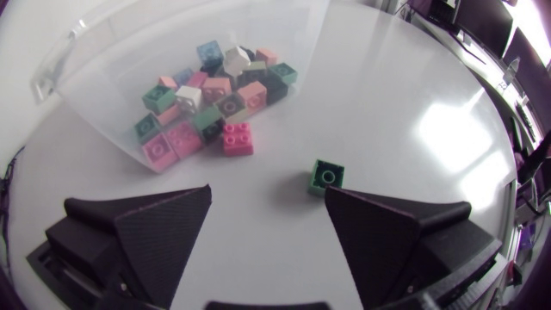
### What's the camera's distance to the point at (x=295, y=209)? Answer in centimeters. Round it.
19 centimeters

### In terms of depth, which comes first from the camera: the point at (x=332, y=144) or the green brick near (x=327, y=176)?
the green brick near (x=327, y=176)

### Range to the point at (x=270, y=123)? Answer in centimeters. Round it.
25 centimeters

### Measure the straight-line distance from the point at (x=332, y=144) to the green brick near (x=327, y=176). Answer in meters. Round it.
0.06 meters

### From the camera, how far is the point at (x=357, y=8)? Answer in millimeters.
566 millimeters

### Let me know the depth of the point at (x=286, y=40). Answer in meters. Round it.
0.17 meters

